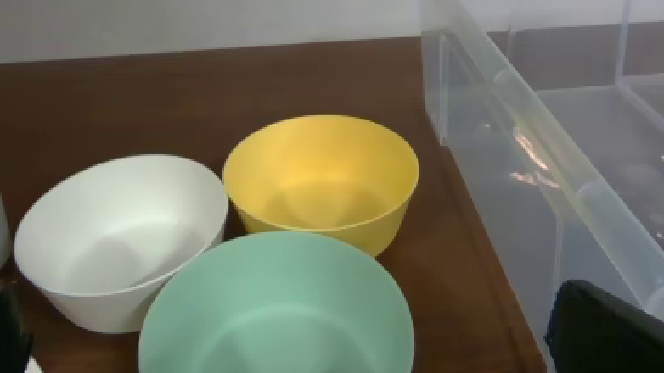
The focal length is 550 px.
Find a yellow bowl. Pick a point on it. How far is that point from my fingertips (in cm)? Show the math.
Where the fingertips would meet: pixel (288, 313), depth ≈ 9.5 cm
Yellow bowl: pixel (323, 170), depth ≈ 39.8 cm
Forward = object depth − fingertip depth = 39.8 − 9.5 = 30.3 cm
Right of the fingertips ≈ 2.2 cm
Down from the fingertips ≈ 0.4 cm
Total distance = √(forward² + right² + down²) = √(30.3² + 2.2² + 0.4²) = 30.4 cm
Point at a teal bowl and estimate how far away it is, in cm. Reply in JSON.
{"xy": [279, 328], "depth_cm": 28.9}
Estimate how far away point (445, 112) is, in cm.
41.5
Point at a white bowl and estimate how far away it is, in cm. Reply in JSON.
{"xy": [128, 219], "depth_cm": 36.5}
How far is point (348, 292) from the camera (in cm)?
27.7
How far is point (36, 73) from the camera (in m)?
0.60
